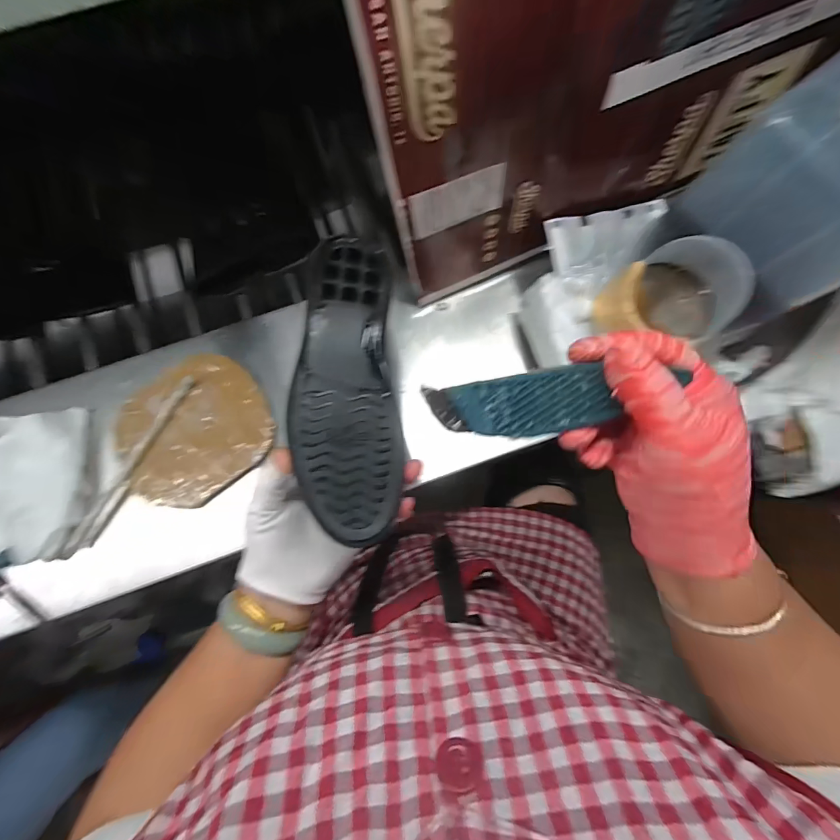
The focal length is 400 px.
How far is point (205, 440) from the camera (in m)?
0.393
